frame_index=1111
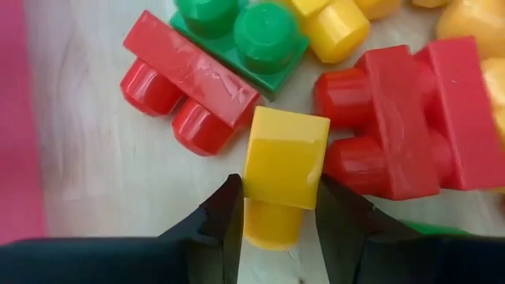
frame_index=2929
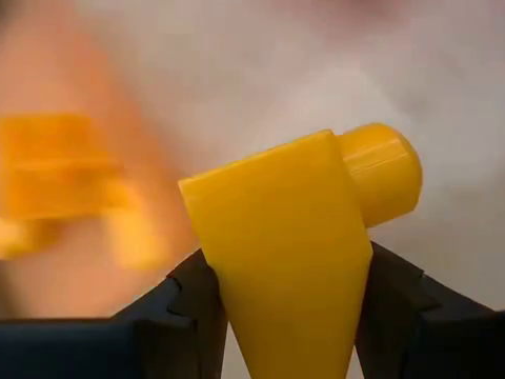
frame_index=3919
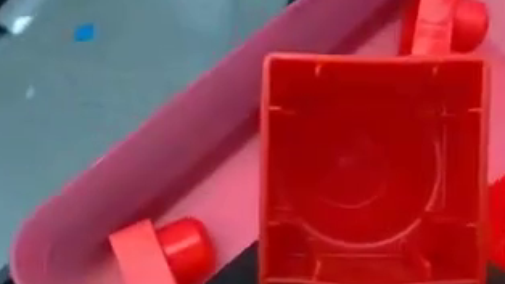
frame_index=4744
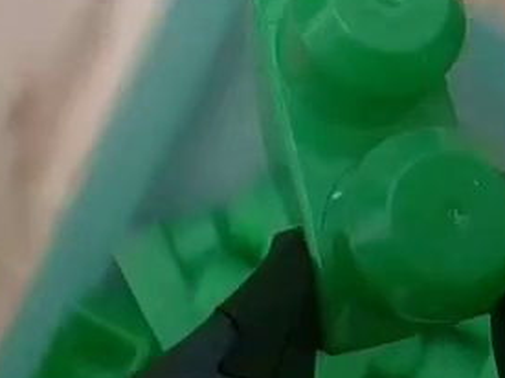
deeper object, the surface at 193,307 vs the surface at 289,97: The surface at 193,307
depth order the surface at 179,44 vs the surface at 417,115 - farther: The surface at 179,44
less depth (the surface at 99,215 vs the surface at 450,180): The surface at 450,180
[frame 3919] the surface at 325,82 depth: 0.080 m
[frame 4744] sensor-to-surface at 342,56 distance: 0.077 m
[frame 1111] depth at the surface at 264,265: 0.127 m
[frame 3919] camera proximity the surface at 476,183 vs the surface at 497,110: The surface at 476,183
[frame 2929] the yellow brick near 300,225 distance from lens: 0.078 m
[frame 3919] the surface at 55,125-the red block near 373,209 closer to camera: The red block near 373,209
